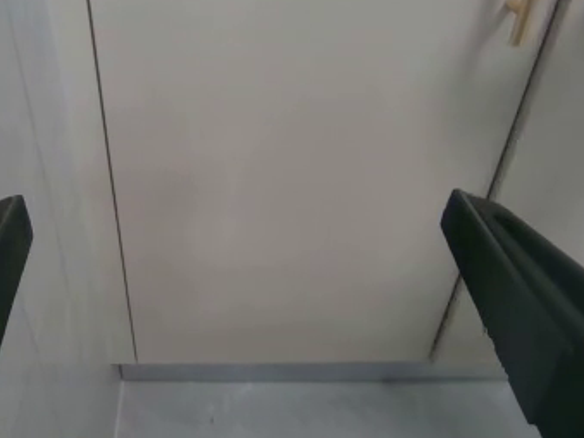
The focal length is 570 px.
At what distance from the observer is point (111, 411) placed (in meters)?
0.708

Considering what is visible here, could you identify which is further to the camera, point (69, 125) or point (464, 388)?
point (464, 388)

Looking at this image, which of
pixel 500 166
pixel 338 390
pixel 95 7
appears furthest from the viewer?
pixel 338 390

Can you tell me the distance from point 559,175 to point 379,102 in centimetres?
21.9

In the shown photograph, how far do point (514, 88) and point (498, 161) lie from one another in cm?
8.4

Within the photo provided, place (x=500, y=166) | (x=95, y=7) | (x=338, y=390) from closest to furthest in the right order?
1. (x=95, y=7)
2. (x=500, y=166)
3. (x=338, y=390)

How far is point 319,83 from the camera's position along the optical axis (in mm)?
535

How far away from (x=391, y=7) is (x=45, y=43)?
0.960 feet

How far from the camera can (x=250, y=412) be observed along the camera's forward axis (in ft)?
2.658

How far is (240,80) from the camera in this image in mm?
519

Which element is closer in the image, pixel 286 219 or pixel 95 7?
pixel 95 7

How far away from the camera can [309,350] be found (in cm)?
79.2

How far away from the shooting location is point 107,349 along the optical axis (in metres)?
0.687

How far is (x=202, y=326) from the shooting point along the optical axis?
0.728 m

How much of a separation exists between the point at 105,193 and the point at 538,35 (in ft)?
1.423

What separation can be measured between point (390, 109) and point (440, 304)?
0.996ft

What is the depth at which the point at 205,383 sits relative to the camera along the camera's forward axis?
825mm

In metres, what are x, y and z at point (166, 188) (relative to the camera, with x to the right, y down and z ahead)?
(-0.135, -0.032, 0.582)

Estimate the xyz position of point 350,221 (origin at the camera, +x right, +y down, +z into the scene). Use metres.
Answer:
(0.061, 0.003, 0.645)

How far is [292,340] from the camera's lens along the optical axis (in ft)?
2.531

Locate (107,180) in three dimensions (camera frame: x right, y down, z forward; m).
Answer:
(-0.194, -0.041, 0.566)

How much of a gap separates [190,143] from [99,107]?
9.5 centimetres
